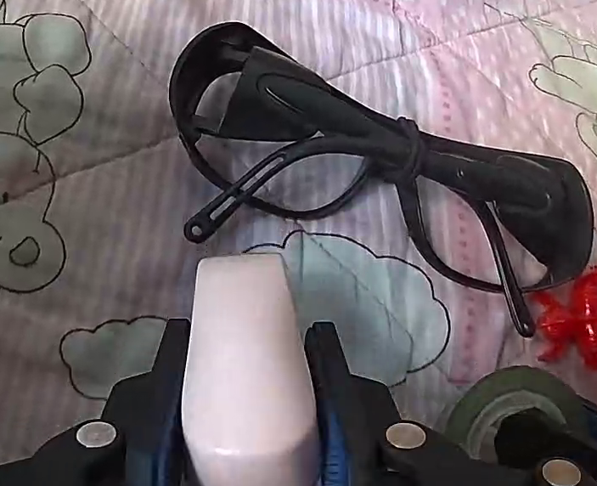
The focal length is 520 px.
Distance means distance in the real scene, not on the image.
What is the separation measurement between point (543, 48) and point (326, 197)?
0.17m

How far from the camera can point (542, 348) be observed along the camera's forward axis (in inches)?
6.47

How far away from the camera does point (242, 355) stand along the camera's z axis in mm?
93

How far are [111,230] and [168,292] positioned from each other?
2.4 cm

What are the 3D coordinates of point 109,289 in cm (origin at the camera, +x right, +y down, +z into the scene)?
(-5.1, 1.3, 13.4)

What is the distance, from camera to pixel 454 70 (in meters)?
0.21

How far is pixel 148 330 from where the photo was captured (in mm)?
133

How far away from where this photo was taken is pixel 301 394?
8.9cm

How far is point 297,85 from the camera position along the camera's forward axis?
151mm

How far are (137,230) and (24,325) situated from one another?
0.04 m

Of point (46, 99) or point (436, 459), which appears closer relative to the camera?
point (436, 459)

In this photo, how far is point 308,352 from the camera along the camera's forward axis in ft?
0.36

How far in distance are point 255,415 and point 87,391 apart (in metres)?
0.06

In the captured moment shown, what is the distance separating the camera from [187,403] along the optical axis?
87 millimetres

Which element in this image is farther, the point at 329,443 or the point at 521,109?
the point at 521,109

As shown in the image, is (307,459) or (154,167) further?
(154,167)

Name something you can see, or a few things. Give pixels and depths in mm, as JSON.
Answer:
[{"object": "pale pink stapler", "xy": [244, 389], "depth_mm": 87}]

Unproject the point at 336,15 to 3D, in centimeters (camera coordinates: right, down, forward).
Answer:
(1.7, -9.3, 20.1)
